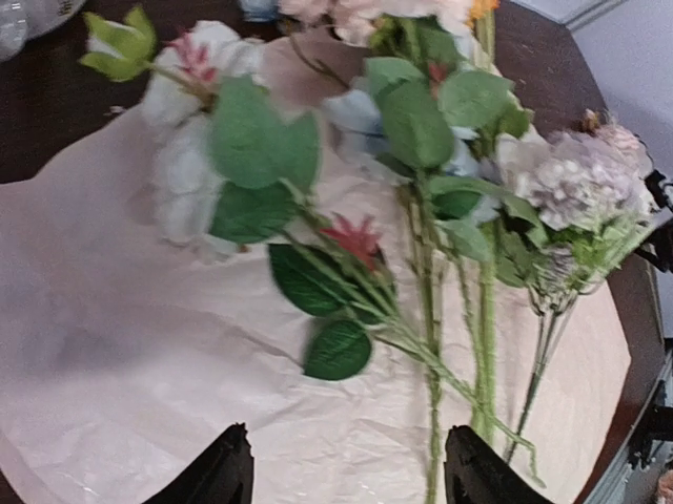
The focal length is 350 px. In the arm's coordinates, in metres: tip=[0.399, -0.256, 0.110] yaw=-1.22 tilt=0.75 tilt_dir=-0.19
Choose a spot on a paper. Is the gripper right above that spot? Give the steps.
Paper: pixel (139, 347)
Going straight down, the gripper lands at: (272, 394)
Gap right in the image ≈ -0.070 m
Gap up in the image ≈ 0.022 m
Image right, in the arm's axes = (cos(yaw), sin(yaw)) = (cos(-1.22), sin(-1.22)) = (0.344, -0.939)
Image up, in the arm's axes = (-sin(yaw), cos(yaw)) = (0.939, 0.344)
Move = gap right × image right + gap up × image up = -0.070 × (0.344, -0.939) + 0.022 × (0.939, 0.344) = (-0.003, 0.073) m
Goal = tip + move = (0.399, -0.256) + (-0.003, 0.073) = (0.396, -0.183) m
Distance to move = √((-0.003)² + 0.073²) = 0.073 m
Lined up (within 0.02 m)? 0.073 ≥ 0.02, so no
